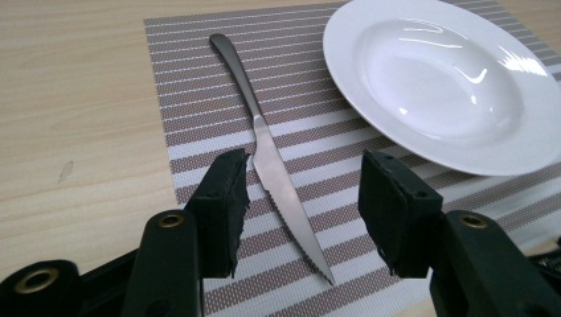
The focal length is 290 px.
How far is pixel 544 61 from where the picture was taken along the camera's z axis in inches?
13.05

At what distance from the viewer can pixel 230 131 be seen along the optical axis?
21.9 centimetres

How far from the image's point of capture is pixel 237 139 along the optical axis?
0.217 metres

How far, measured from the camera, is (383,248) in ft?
0.281

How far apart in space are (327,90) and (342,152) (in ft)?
0.212

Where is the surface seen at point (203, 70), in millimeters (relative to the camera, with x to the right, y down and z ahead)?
(-67, -76, 247)

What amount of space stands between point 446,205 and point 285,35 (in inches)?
8.39

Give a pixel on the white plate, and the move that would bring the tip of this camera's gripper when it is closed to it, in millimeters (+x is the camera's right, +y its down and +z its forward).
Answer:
(443, 79), offset (148, -84, 162)

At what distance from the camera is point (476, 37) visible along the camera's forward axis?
284 mm

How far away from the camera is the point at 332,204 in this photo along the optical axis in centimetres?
20.0

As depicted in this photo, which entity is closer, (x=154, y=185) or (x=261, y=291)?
(x=261, y=291)

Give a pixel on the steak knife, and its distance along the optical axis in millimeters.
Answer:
[275,178], 201 millimeters

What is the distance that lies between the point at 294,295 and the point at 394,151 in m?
0.137

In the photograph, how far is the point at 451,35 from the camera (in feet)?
0.946

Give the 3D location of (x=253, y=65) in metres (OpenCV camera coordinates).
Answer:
(-0.025, -0.085, 0.260)

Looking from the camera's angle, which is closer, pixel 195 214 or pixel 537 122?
pixel 195 214

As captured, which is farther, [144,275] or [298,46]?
[298,46]

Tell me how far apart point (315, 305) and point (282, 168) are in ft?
0.296

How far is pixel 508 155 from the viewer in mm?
207

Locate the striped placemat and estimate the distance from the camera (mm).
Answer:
(199, 79), 241 mm
